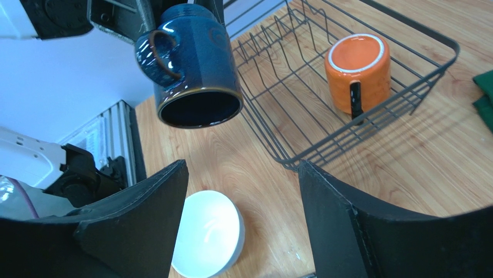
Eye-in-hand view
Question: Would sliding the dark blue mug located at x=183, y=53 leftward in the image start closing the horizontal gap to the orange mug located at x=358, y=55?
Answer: No.

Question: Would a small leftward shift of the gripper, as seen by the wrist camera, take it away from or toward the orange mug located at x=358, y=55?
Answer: Away from.

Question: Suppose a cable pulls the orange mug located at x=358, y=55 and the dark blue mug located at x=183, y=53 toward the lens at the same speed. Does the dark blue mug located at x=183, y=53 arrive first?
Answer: Yes.

